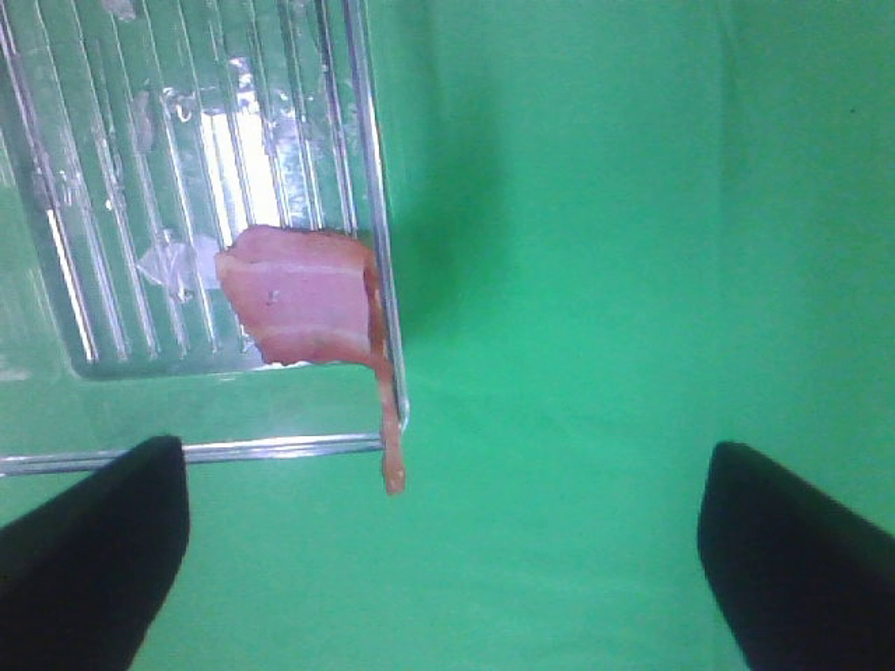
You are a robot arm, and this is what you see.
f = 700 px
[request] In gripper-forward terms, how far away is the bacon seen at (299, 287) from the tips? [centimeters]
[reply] 12.8
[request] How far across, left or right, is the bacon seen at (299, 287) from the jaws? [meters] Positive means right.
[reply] -0.048
